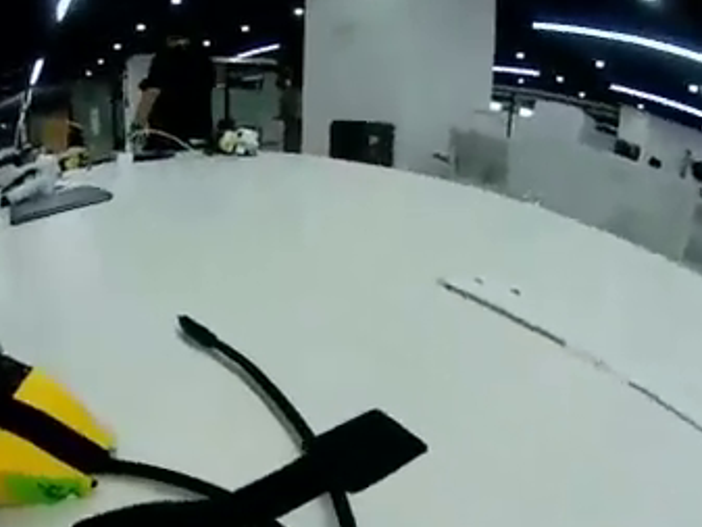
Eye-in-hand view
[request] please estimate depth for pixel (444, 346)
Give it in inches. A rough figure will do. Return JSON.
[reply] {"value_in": 11}
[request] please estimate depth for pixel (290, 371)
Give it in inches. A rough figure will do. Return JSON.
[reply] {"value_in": 9}
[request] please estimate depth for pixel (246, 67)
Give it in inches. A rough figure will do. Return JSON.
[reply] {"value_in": 222}
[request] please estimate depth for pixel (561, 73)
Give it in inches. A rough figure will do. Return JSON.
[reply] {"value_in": 208}
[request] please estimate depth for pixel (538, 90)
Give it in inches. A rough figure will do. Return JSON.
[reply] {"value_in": 217}
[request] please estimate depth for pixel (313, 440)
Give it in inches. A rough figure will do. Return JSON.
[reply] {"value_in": 7}
